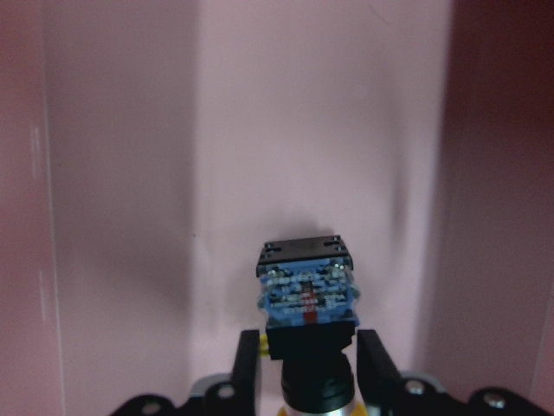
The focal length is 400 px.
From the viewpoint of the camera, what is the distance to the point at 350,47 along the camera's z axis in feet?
0.519

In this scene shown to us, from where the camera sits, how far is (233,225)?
17.0 cm

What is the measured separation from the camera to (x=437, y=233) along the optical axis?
173 mm

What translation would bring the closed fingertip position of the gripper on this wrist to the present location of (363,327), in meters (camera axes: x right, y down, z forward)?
(0.026, -0.005, 0.021)

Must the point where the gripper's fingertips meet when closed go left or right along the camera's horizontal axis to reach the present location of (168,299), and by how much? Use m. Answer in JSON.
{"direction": "left", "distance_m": 0.060}

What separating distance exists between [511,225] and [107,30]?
0.604 feet

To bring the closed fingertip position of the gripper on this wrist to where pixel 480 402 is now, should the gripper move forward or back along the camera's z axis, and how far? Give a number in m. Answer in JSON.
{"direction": "back", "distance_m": 0.057}

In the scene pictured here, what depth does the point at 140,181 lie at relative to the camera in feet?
0.545

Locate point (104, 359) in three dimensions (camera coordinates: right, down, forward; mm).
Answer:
(-77, 67, 178)

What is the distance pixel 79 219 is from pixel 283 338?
0.097 meters

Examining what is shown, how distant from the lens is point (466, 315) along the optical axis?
18.2 cm

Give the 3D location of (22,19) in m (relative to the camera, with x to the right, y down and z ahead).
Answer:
(-0.096, -0.071, 0.149)

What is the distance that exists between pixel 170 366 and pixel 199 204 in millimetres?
74

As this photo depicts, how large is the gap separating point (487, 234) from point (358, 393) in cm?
8.8

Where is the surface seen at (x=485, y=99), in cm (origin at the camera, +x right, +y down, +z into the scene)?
(8.5, -4.5, 16.4)

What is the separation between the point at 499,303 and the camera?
7.14 inches

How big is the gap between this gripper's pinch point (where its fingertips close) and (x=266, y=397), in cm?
4.3

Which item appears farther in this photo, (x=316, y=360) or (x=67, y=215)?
(x=67, y=215)

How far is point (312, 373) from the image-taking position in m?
0.143

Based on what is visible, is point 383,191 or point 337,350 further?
point 383,191

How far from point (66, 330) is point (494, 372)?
196 millimetres

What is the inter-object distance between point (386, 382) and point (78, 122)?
14.7 centimetres

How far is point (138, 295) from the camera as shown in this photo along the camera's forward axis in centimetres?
17.4

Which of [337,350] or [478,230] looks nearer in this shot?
[337,350]

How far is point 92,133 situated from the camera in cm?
16.1
